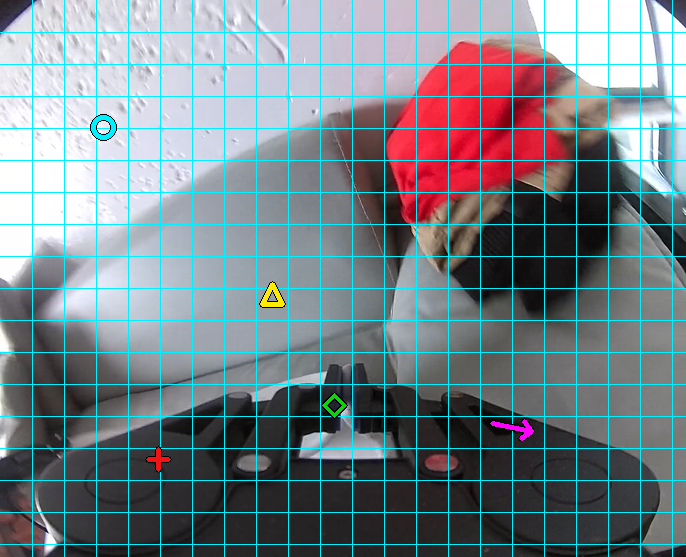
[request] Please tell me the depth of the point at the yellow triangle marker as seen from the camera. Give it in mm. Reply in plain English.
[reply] 342 millimetres.
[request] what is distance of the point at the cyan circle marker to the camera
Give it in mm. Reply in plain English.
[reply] Approximately 278 millimetres.
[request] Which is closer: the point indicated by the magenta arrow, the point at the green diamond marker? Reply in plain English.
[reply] That would be the point indicated by the magenta arrow.
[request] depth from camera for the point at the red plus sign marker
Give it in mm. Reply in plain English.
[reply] Approximately 51 millimetres.
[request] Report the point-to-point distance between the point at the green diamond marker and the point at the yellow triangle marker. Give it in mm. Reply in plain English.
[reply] Close to 264 millimetres.
